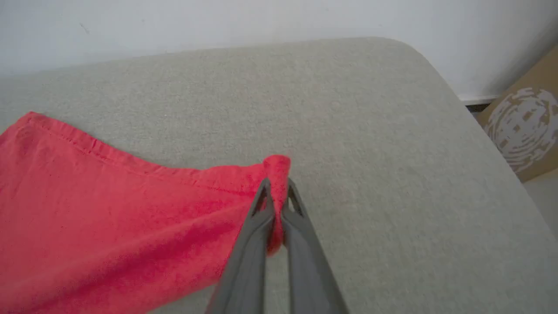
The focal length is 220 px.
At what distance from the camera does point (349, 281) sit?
0.529 ft

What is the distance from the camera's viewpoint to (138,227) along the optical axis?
0.573ft

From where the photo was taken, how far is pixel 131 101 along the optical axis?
24.2 centimetres

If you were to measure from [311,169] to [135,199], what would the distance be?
160mm

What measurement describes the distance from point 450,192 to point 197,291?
23.8cm

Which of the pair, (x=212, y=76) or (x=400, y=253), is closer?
(x=400, y=253)

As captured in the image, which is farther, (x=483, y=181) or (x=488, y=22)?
(x=488, y=22)

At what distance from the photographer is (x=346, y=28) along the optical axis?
0.432m

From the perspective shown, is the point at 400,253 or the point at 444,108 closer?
the point at 400,253

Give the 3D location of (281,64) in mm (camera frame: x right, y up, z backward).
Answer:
(3, 145, -287)

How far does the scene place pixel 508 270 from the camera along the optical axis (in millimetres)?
171

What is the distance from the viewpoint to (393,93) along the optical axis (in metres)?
0.266

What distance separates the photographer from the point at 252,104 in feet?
0.797

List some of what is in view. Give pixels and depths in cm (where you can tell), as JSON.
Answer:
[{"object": "pale wall", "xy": [218, 22], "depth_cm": 39.8}, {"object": "cardboard box", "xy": [521, 131]}]

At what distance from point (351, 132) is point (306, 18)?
0.314 meters

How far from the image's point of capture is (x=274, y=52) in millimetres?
304

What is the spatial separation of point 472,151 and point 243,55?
11.97 inches

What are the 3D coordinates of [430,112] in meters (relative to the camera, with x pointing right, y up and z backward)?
(0.182, 0.073, -0.255)
